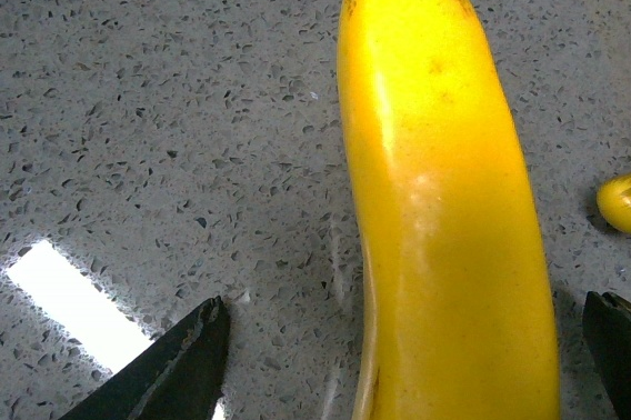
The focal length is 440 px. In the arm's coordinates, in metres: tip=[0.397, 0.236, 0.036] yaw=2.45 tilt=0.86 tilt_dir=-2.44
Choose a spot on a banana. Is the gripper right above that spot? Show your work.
Banana: at (458, 383)
Where the gripper would land: (390, 307)
Error right in the picture ≈ 0.004 m
Error up in the picture ≈ -0.015 m
Picture right, in the arm's axes = (cos(yaw), sin(yaw)) = (cos(2.45), sin(2.45)) = (-0.770, 0.638)
Picture up, in the arm's axes = (-sin(yaw), cos(yaw)) = (-0.638, -0.770)
Move = error right × picture right + error up × picture up = 0.004 × (-0.770, 0.638) + (-0.015) × (-0.638, -0.770) = (0.006, 0.014) m
Goal = tip + move = (0.397, 0.236) + (0.006, 0.014) = (0.403, 0.250) m
Length of the move = √(0.006² + 0.014²) = 0.015 m
Lined up (within 0.02 m)? 0.015 < 0.02, so yes
